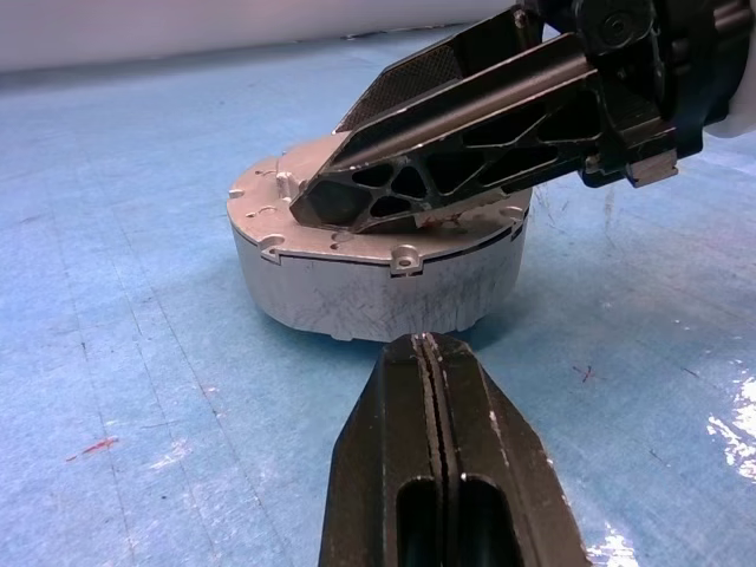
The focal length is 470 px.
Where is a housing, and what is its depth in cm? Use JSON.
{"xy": [379, 277], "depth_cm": 12.5}
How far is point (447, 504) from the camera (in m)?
0.061
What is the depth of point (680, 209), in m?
0.225
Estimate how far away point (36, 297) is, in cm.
17.0
